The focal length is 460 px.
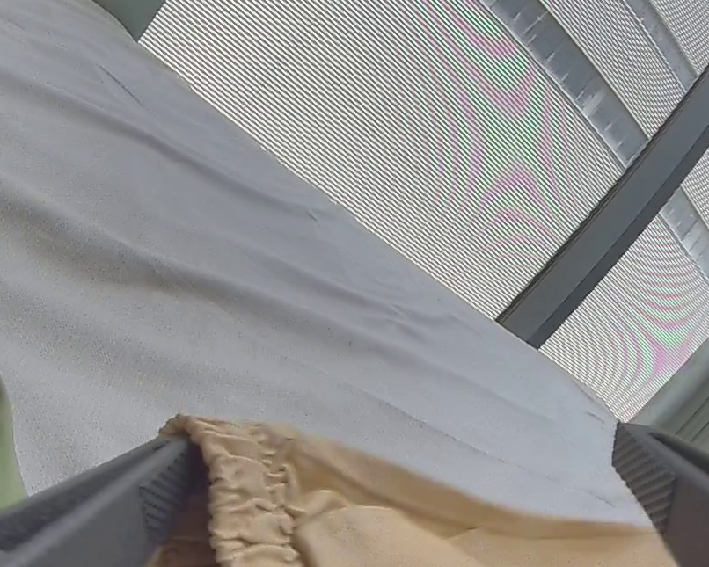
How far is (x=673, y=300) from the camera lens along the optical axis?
144.1cm

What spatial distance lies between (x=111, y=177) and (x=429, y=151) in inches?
35.99

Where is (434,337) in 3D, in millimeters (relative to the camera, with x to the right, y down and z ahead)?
(126, 86, 721)

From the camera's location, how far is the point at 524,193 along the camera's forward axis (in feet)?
4.162

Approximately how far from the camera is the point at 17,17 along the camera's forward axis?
0.444m

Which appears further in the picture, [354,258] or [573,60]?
[573,60]

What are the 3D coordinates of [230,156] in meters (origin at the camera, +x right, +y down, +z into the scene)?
(-0.202, -0.198, 0.701)

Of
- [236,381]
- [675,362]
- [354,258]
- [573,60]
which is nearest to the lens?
[236,381]

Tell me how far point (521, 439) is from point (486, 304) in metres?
0.868

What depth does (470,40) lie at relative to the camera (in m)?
1.029

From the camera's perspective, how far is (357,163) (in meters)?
1.131

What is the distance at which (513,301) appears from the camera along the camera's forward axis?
57.05 inches

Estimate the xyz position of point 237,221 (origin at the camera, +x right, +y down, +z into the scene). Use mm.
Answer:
(-136, -71, 523)

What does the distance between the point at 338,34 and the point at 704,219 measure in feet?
4.495

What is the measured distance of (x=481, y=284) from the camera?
139.2cm

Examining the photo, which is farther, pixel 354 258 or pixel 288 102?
pixel 288 102

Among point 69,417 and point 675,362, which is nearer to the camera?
point 69,417

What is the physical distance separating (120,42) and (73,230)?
63.1 centimetres

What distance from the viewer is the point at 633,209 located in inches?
48.75

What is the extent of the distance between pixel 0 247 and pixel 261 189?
0.479m

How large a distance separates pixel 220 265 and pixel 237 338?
0.091m

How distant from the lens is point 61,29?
0.533 m

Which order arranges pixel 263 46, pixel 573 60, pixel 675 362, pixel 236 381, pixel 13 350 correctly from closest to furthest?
1. pixel 13 350
2. pixel 236 381
3. pixel 263 46
4. pixel 573 60
5. pixel 675 362
